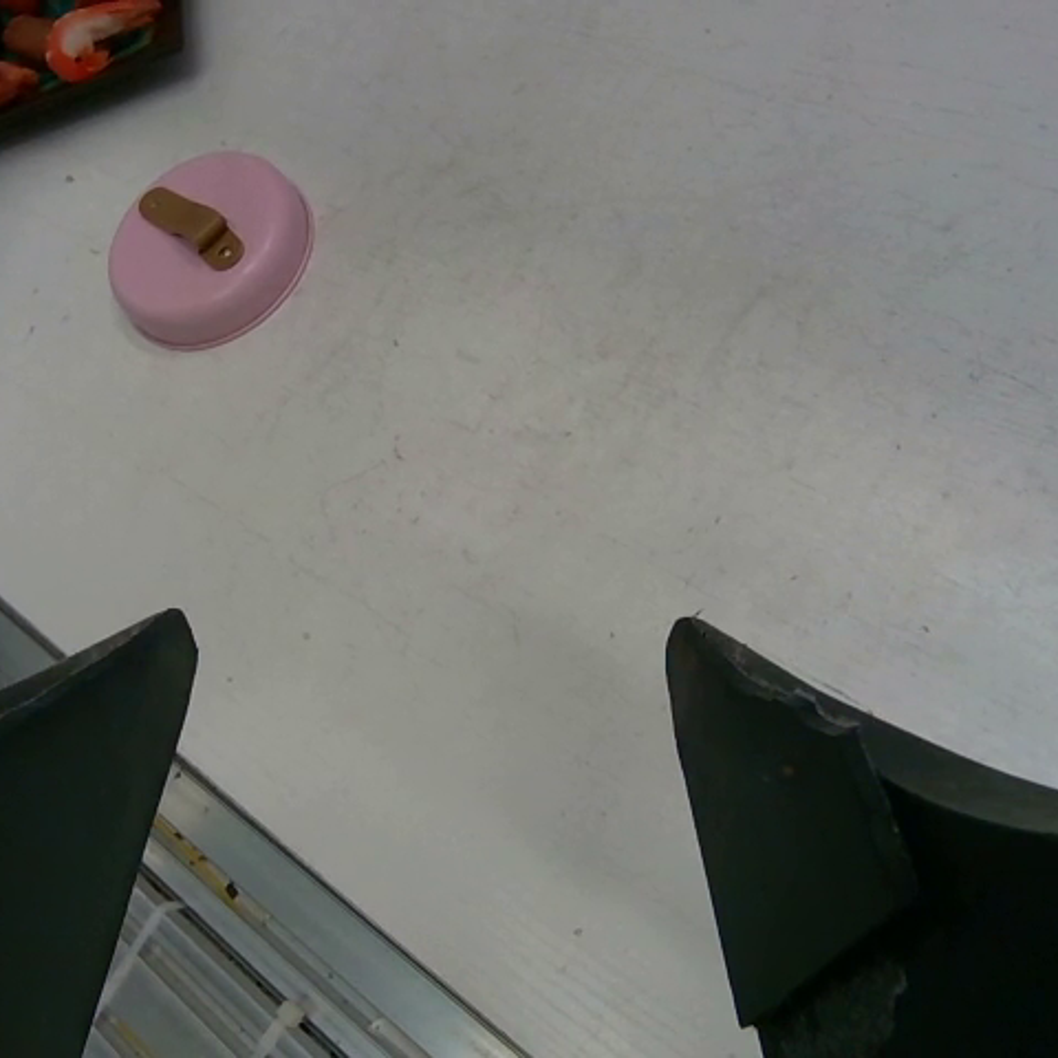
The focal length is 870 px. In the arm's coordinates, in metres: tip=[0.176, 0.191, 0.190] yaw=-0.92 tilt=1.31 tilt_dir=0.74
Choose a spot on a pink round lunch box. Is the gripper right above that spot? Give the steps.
Pink round lunch box: pixel (210, 252)
Spot straight below the gripper: (598, 779)
Error right in the picture ≈ -0.168 m
Error up in the picture ≈ 0.248 m
Picture right, in the arm's axes = (cos(yaw), sin(yaw)) = (cos(-0.92), sin(-0.92)) = (0.606, -0.796)
Picture up, in the arm's axes = (-sin(yaw), cos(yaw)) = (0.796, 0.606)
Move = error right * picture right + error up * picture up = -0.168 * (0.606, -0.796) + 0.248 * (0.796, 0.606) = (0.096, 0.284) m
Target = tip + move = (0.176, 0.191) + (0.096, 0.284) = (0.272, 0.475) m
Distance to move = sqrt(0.096^2 + 0.284^2) = 0.300 m
Lined up (within 0.02 m)? 0.300 >= 0.02, so no
